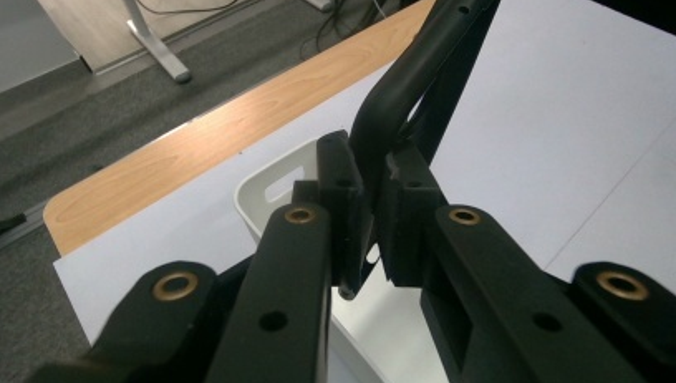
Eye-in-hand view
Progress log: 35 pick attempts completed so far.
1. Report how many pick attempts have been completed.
35 pick attempts have been completed.
2. Tell me how far into the scene the point near (418, 85) sits, measured from the camera. Use centimetres. Leave out the unit.
10.1
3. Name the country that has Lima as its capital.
Lima is the capital of Peru.
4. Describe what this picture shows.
A black gripper holds a black, bar-like object above a white plastic container on a wooden table covered with white sheets, with a grey carpeted floor behind.
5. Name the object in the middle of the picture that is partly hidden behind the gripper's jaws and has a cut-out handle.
A white plastic bin
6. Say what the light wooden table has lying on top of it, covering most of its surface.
Large white sheets
7. What's the z-distance of the spot at pixel (534, 110) from the camera in centimetres? Leave out the unit.
44.1
